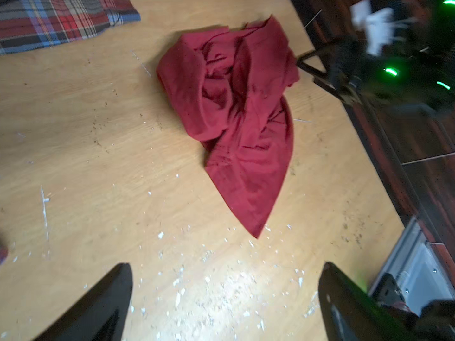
fingertips to the cloth at <212, 102>	0 inches left, 0 inches up, 10 inches forward
